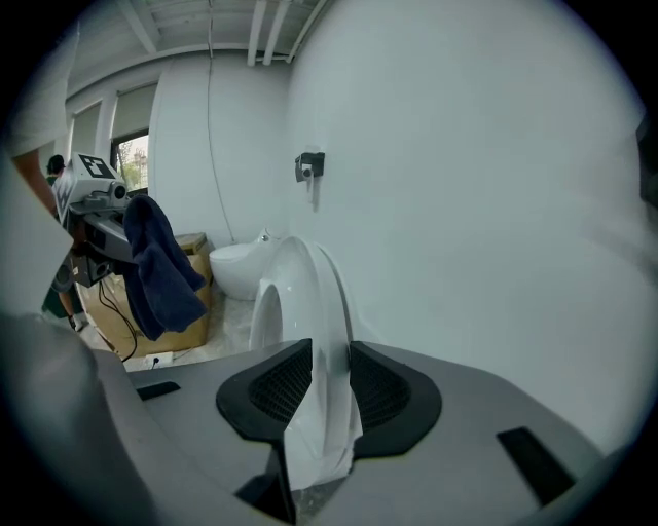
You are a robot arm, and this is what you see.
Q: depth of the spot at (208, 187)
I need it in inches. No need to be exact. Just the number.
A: 48
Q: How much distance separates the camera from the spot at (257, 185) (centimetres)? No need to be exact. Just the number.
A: 143
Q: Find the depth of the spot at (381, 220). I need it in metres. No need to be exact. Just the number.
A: 0.41
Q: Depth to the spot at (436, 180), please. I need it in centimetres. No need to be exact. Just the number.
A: 25
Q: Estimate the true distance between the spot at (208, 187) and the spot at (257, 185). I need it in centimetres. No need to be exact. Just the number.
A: 52
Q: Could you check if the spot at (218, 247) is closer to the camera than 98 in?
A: Yep.
